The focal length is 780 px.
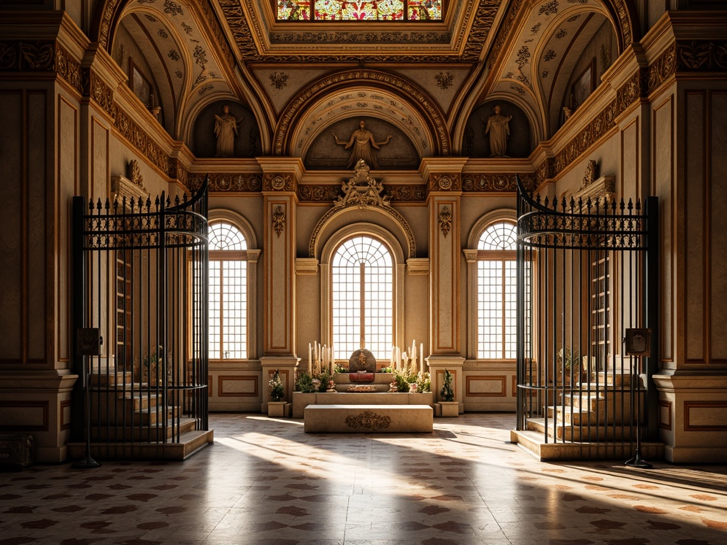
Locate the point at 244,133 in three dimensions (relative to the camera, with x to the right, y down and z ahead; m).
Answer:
(-2.71, -3.17, 17.75)

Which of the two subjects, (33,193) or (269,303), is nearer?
(33,193)

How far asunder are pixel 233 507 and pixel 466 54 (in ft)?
39.5

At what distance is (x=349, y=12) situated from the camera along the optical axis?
1619 centimetres

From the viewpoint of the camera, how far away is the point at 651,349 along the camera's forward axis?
9905mm

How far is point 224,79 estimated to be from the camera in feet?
54.1

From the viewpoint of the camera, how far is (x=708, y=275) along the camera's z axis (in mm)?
9469

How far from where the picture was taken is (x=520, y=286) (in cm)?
1065

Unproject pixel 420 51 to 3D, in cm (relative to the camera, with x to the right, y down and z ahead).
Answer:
(122, -470, 1650)

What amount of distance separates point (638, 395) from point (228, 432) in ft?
22.2

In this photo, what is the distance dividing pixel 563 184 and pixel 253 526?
11.2 metres

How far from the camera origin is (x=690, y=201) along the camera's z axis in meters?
9.52

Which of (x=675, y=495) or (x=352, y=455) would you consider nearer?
(x=675, y=495)

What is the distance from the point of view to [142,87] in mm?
14970

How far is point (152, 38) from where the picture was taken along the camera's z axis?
14487 mm

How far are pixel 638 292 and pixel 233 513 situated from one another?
5.99 meters

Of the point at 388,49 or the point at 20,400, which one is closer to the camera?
the point at 20,400

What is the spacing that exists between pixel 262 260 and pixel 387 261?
2.96 m

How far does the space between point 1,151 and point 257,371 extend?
8.58 metres

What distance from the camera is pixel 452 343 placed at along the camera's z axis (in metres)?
16.8

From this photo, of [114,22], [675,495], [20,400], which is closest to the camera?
[675,495]

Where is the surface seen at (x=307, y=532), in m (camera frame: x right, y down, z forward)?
(-0.43, 2.01, 5.98)

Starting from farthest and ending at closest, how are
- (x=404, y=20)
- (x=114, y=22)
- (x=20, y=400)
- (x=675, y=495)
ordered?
(x=404, y=20) → (x=114, y=22) → (x=20, y=400) → (x=675, y=495)
